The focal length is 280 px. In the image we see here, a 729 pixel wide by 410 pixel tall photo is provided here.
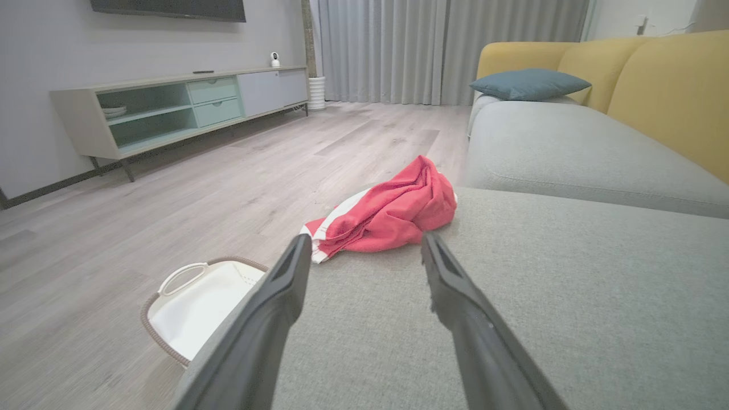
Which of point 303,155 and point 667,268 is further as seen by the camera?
point 303,155

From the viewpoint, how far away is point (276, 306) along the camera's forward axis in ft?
0.24

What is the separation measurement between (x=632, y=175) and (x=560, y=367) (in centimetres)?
60.8

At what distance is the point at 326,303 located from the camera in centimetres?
28.4

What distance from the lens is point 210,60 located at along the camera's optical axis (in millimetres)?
2246

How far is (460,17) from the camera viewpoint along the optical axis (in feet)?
10.14

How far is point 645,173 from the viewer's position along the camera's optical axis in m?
0.58

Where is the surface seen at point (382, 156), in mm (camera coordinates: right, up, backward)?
(120, 401, -1838)

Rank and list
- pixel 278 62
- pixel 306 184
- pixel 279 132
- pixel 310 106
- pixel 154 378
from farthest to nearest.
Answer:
pixel 310 106, pixel 278 62, pixel 279 132, pixel 306 184, pixel 154 378

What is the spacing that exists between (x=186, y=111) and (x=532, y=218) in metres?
2.17

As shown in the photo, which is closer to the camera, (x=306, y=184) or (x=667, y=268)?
(x=667, y=268)

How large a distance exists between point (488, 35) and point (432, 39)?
2.070 feet

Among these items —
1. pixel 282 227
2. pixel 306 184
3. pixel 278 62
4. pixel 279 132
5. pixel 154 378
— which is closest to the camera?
pixel 154 378

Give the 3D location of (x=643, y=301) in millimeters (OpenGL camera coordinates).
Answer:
(265, -80, -250)

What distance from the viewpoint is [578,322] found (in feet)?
0.79

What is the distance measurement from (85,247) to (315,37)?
140.48 inches

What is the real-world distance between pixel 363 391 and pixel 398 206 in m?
0.19

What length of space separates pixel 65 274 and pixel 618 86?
2.38 meters

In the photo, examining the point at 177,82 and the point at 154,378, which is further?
the point at 177,82

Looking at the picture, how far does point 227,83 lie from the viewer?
2045mm

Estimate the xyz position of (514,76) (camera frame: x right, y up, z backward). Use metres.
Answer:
(0.893, 0.842, -1.628)

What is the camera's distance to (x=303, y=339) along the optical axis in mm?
252

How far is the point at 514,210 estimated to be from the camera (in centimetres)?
41.5
